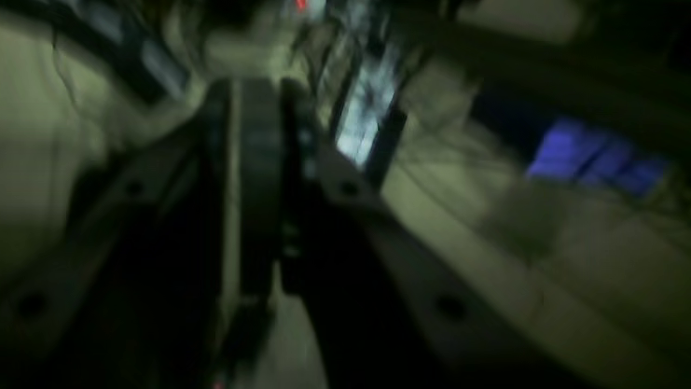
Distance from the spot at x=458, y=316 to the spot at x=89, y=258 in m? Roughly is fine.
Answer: 0.05 m
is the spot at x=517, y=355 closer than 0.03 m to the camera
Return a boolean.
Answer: false
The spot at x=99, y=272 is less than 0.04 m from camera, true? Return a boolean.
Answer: false
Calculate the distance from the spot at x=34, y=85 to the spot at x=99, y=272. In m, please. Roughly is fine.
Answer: 0.77 m
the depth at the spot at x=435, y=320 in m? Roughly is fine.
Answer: 0.06 m
